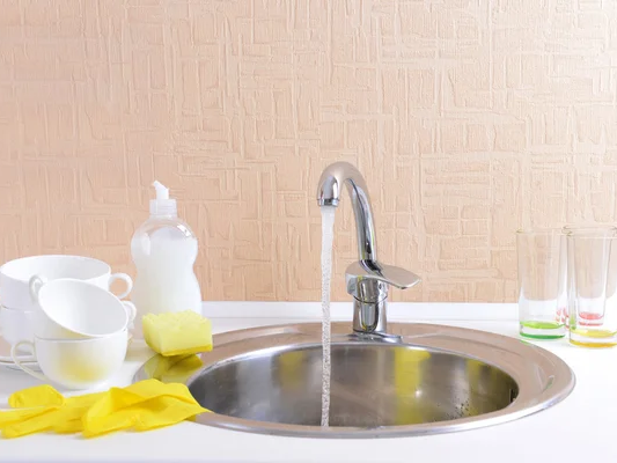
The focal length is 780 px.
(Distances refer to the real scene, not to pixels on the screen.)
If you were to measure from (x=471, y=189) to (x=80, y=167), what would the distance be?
693 millimetres

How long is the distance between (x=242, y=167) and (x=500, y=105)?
0.46m

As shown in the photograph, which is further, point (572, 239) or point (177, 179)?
point (177, 179)

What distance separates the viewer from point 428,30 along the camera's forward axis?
4.36 ft

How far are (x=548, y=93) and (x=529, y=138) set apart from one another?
8cm

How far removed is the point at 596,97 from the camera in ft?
4.34

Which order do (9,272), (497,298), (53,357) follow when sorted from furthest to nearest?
(497,298) > (9,272) > (53,357)

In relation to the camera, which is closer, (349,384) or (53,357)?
(53,357)

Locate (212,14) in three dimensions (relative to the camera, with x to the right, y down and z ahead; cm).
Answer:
(-17, -38, 135)

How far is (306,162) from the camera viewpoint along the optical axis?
1.37 m

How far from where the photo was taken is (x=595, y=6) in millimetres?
1305

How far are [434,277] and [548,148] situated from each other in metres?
0.29

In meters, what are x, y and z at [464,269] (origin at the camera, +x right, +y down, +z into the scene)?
(0.27, 0.07, 1.37)

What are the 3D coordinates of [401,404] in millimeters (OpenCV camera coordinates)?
(147, 274, 1239)

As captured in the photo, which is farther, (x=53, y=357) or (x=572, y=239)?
(x=572, y=239)

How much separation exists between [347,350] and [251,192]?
33 cm

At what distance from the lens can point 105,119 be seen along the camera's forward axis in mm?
1385

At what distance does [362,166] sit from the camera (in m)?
1.36

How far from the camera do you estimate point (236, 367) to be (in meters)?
1.19

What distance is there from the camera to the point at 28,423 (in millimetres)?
854

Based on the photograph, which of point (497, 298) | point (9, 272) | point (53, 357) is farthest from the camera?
point (497, 298)

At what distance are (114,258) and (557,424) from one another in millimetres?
842

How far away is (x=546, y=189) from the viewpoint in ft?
4.41
